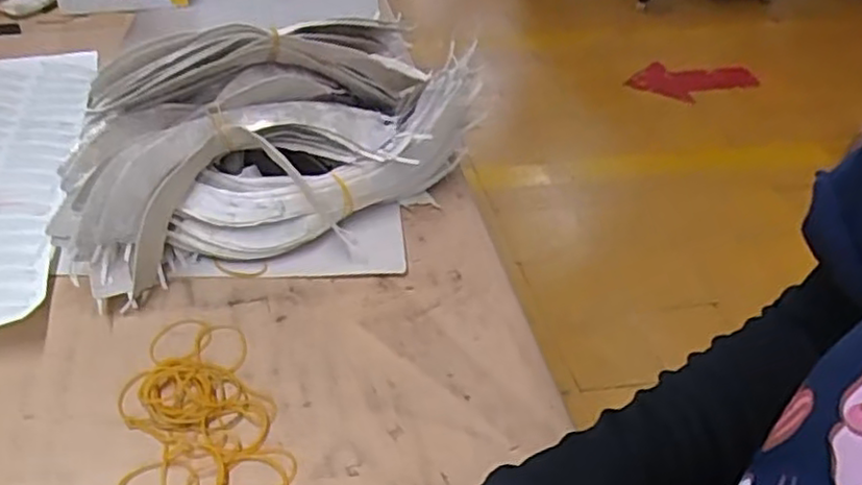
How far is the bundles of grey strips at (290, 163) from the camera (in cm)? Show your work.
Edges: (50, 228), (480, 79)
Real span: about 36.4 cm
Span in the image = sqrt((480 - 50)^2 + (228 - 79)^2) = 455 px
Focal length: about 700 px
Distance from the camera = focal length * real span / span in the image = 700 * 36.4 / 455 = 56.0 cm
